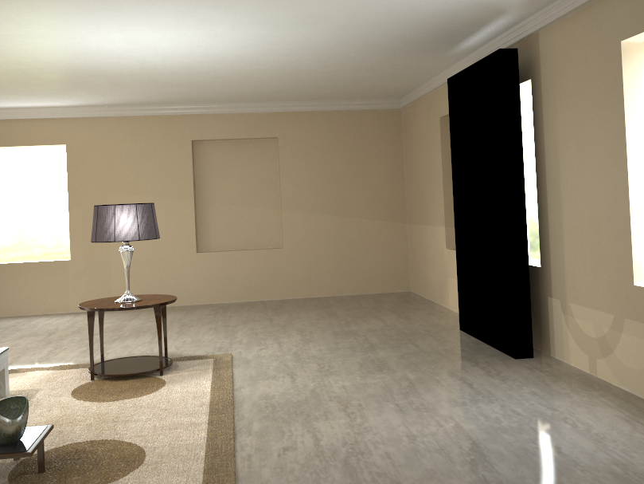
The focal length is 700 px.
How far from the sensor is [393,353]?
528 cm

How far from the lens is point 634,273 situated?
12.8ft

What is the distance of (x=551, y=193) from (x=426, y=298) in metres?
3.39

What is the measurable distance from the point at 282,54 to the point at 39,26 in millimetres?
1946

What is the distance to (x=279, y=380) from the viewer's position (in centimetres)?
463

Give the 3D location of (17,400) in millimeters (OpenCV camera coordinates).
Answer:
(-1379, 716, 3234)

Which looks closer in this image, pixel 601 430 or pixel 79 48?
pixel 601 430

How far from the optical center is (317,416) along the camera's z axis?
3.83 m

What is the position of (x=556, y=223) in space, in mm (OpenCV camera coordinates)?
(1571, -125, 4762)

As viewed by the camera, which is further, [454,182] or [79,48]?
[454,182]

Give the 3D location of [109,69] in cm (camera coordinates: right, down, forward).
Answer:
(-184, -149, 599)

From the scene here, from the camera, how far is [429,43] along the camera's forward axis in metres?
5.54

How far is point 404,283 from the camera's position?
8.70 m

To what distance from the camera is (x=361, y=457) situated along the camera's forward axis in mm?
3215

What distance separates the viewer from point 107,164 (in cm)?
815

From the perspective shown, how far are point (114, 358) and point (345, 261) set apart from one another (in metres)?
3.64

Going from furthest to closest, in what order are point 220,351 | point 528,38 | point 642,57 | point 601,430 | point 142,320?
point 142,320
point 220,351
point 528,38
point 642,57
point 601,430

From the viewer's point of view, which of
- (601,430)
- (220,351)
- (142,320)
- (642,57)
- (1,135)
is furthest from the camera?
(1,135)

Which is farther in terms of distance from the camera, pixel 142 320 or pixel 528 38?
pixel 142 320

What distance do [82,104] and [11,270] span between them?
2077 mm

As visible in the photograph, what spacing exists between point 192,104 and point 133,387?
4.45 meters

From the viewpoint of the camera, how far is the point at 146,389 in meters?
4.50

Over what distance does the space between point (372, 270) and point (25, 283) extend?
13.3 ft
